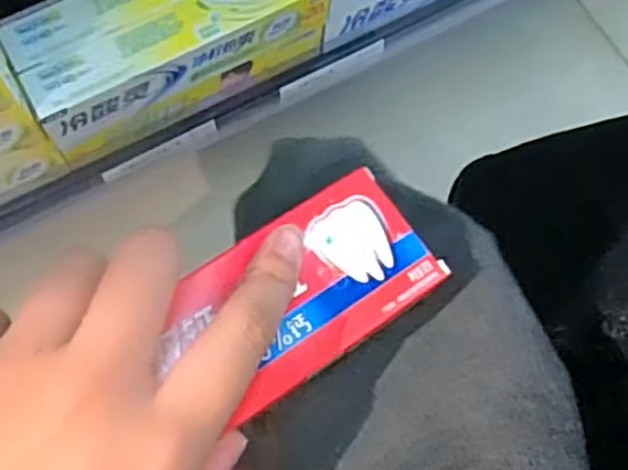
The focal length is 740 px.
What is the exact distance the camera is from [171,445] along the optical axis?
179 mm

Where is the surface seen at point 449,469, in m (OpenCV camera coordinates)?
(0.040, 0.070, 0.224)

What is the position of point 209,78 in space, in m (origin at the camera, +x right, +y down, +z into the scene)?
(-0.072, -0.107, 0.503)

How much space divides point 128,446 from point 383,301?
0.314ft

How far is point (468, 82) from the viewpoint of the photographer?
0.815 meters

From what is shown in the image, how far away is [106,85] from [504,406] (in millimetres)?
315

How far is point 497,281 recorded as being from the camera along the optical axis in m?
0.257

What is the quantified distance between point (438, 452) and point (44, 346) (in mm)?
120

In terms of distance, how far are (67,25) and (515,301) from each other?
0.330 meters

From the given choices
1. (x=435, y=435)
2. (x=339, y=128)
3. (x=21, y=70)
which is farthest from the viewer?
(x=339, y=128)

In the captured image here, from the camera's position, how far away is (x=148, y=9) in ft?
1.496

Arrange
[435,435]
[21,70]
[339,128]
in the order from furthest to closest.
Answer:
[339,128] > [21,70] > [435,435]

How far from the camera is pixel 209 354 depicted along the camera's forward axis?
0.193 meters

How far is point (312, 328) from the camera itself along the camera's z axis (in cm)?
23.1

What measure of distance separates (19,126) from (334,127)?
44.7 centimetres

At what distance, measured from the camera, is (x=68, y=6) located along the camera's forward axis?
1.484ft

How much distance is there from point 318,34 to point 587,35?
0.391 meters

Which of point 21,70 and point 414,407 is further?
point 21,70

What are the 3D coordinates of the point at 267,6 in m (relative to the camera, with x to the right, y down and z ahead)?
(-0.030, -0.143, 0.459)

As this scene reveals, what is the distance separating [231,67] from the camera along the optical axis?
0.503 meters

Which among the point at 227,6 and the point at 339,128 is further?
the point at 339,128

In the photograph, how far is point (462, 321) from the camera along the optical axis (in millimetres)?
254
